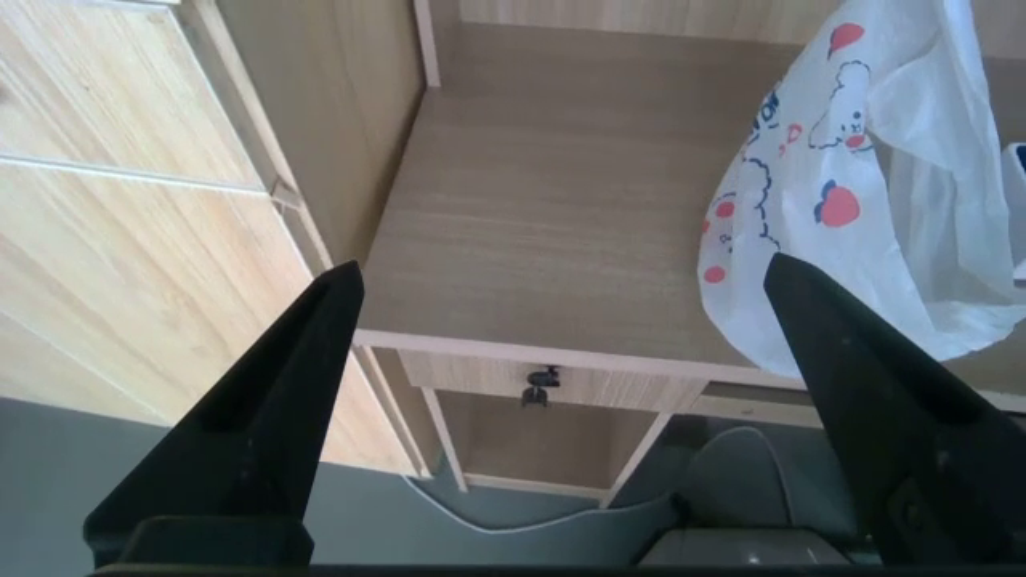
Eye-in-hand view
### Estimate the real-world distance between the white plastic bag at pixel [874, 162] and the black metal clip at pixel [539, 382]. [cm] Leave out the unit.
30.1

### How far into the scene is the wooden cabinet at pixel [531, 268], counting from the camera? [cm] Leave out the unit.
48.5

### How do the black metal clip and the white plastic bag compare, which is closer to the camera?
white plastic bag

